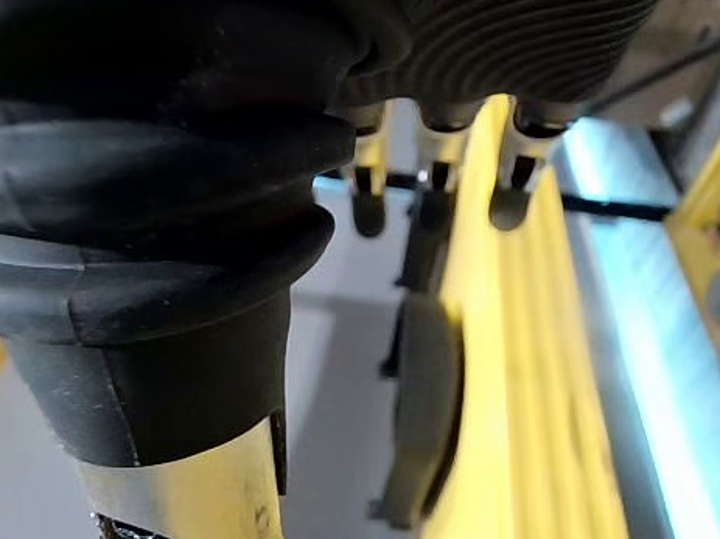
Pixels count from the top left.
how far away is pixel (327, 34) from the camera in this shot
Around 60 millimetres.
how far away is pixel (244, 297) from the camera in this shot
Around 65 millimetres.
how far away is pixel (509, 87) from the camera in this shot
Around 95 millimetres.
how far away is pixel (387, 93) from the camera in this shot
Around 96 millimetres.
how far away is pixel (109, 454) from the camera in this shot
Around 74 millimetres.
